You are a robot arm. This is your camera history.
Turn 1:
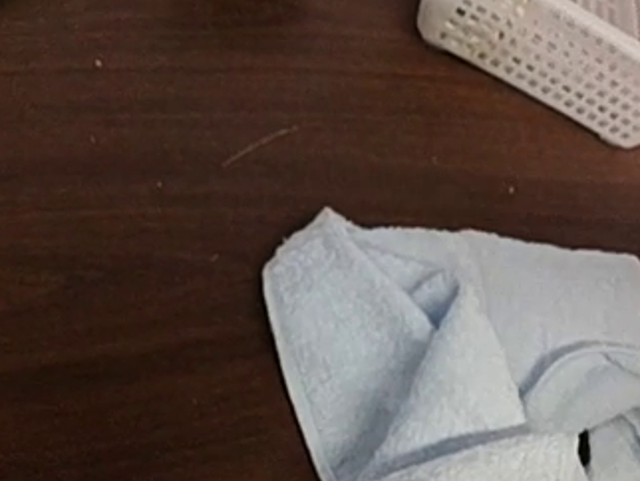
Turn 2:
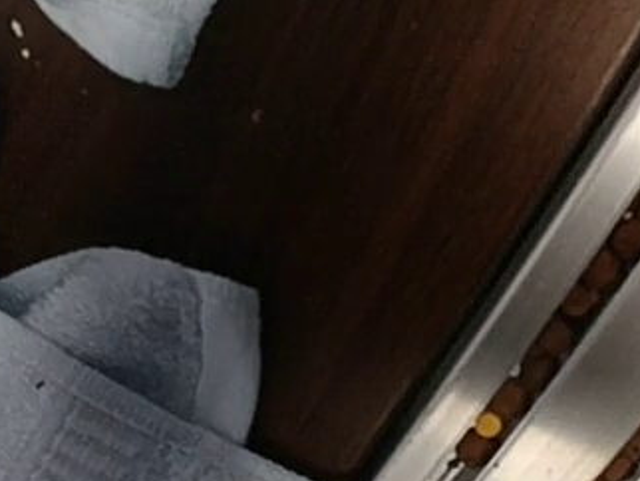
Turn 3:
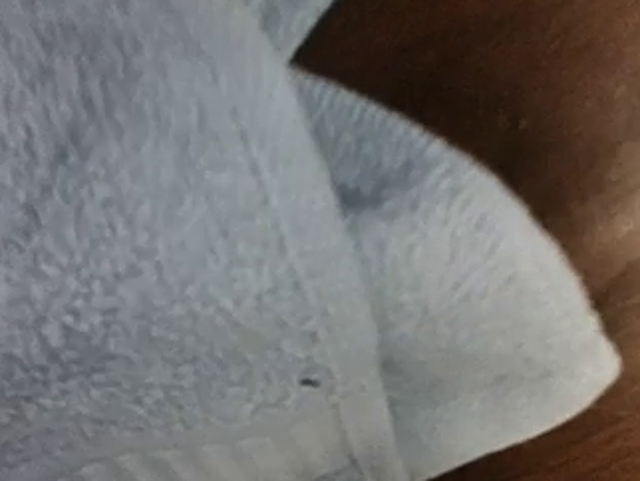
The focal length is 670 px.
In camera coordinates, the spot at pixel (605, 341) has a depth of 3.7 inches.
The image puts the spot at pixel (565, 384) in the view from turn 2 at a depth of 5.0 inches.
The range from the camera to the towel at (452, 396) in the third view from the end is 10.7 inches.
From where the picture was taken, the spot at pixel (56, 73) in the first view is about 14.0 inches away.
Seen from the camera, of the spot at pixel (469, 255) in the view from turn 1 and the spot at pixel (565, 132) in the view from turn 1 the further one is the spot at pixel (565, 132) in the view from turn 1.
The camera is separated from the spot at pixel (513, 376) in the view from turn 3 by 3.9 inches.
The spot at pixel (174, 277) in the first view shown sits 12.4 inches from the camera.
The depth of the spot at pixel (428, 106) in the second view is 4.9 inches.
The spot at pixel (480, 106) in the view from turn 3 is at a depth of 3.8 inches.
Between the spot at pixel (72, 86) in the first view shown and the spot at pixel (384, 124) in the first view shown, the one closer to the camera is the spot at pixel (72, 86) in the first view shown.
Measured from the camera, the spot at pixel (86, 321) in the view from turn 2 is 5.4 inches away.
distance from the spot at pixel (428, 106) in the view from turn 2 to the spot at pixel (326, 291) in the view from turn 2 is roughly 1.7 inches
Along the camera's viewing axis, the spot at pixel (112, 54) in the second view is 5.4 inches out.
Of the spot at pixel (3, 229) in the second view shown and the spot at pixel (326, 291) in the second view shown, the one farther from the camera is the spot at pixel (3, 229) in the second view shown.
